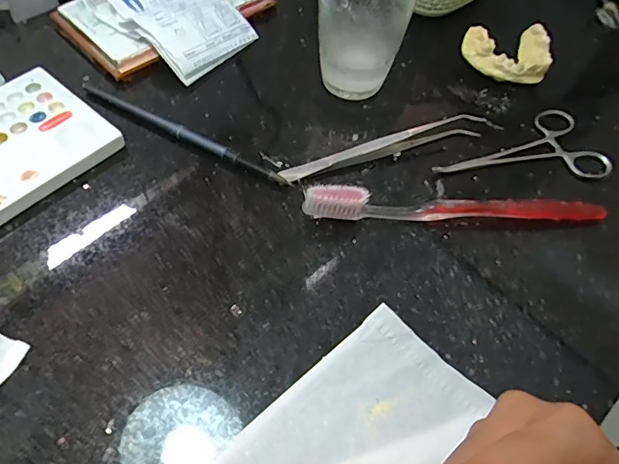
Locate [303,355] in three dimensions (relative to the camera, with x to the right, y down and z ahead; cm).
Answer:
(-0.3, 6.4, 25.7)

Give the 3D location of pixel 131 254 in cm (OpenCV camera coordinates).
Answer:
(-10.1, 1.3, 28.2)

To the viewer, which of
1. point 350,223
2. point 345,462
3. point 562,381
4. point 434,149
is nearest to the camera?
point 345,462

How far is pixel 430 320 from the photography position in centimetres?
27.3

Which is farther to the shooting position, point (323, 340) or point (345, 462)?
point (323, 340)

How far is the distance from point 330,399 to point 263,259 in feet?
0.29

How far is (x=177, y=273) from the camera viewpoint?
0.913ft

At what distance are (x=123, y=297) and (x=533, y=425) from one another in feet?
0.67

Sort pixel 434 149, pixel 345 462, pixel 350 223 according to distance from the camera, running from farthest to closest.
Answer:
pixel 434 149 > pixel 350 223 > pixel 345 462

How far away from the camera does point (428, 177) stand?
328 millimetres

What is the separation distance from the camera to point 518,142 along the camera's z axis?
354 millimetres

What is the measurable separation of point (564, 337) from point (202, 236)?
0.687ft

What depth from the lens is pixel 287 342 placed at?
261 millimetres

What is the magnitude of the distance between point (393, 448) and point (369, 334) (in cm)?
5.7

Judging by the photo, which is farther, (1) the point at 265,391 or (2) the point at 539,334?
(2) the point at 539,334

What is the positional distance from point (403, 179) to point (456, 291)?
0.08 m

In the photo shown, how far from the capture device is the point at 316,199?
0.938 ft

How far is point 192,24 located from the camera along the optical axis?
370mm

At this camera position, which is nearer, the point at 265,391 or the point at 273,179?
the point at 265,391

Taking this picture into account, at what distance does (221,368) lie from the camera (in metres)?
0.25

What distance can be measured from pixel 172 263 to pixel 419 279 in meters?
0.14

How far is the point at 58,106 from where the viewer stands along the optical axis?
0.33 meters

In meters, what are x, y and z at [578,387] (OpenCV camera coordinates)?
(0.137, 0.079, 0.259)
